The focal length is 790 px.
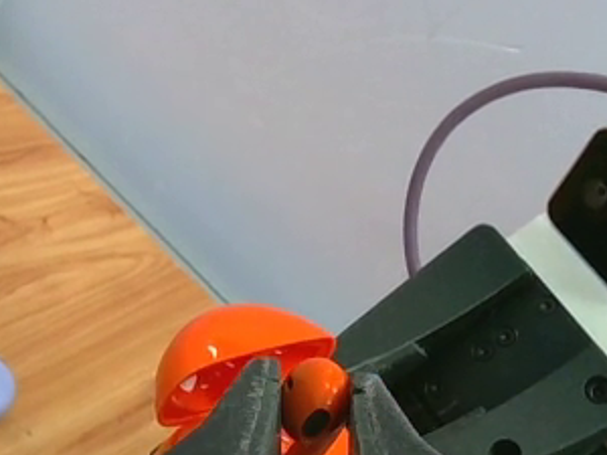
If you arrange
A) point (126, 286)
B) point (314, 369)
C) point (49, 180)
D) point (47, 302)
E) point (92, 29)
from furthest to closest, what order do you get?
1. point (92, 29)
2. point (49, 180)
3. point (126, 286)
4. point (47, 302)
5. point (314, 369)

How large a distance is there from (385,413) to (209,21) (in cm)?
71.4

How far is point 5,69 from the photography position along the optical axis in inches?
34.77

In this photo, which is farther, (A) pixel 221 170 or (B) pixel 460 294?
(A) pixel 221 170

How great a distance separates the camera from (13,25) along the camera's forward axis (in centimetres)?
87.4

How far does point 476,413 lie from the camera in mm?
204

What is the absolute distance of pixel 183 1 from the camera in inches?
31.21

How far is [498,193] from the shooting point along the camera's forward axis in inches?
27.89

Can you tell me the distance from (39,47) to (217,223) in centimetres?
27.4

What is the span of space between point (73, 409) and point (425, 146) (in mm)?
368

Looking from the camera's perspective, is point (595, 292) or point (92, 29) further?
point (92, 29)

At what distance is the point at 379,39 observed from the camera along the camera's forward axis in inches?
28.57

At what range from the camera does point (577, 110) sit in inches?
26.42

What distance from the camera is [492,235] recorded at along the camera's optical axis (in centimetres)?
23.6

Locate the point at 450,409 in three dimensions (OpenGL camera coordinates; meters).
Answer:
(0.044, -0.054, -0.231)

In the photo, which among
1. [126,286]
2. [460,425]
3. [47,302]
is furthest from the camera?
[126,286]

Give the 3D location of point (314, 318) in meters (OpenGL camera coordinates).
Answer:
(0.011, -0.093, -0.799)

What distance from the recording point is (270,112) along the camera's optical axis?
77.9 centimetres

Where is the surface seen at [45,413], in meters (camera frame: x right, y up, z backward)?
(-0.164, -0.119, -0.497)

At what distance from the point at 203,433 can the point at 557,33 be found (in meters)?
0.634

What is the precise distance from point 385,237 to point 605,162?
0.525m

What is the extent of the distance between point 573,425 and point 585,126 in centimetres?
51.5

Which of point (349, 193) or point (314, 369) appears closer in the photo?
point (314, 369)
